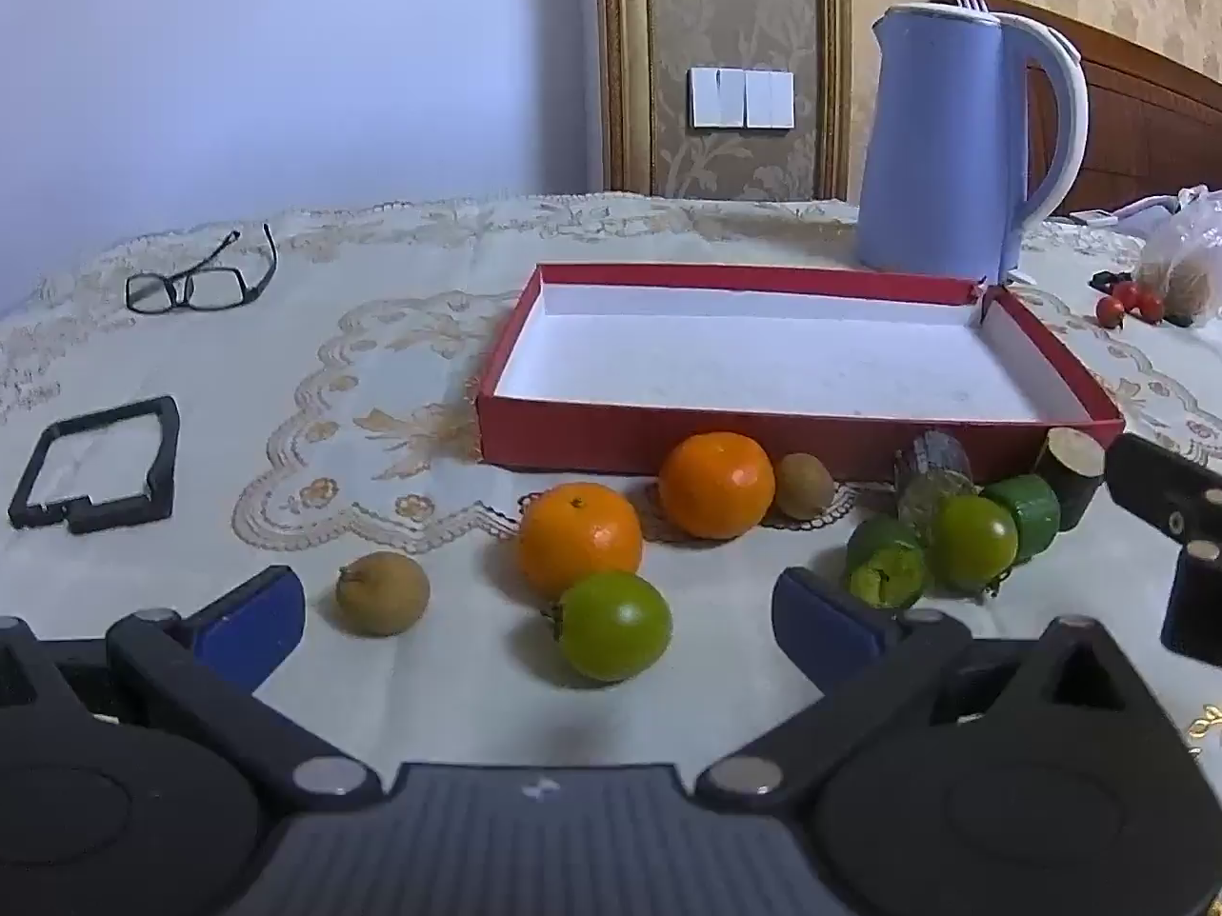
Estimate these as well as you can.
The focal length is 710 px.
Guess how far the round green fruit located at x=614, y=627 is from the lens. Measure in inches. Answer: Looks like 7.6 inches.
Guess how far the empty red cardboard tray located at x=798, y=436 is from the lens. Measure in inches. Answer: Looks like 10.7 inches.
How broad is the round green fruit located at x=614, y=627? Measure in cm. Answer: Maybe 3.5 centimetres.
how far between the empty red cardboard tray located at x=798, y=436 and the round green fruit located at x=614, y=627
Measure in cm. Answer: About 12.5 centimetres, straight-line.
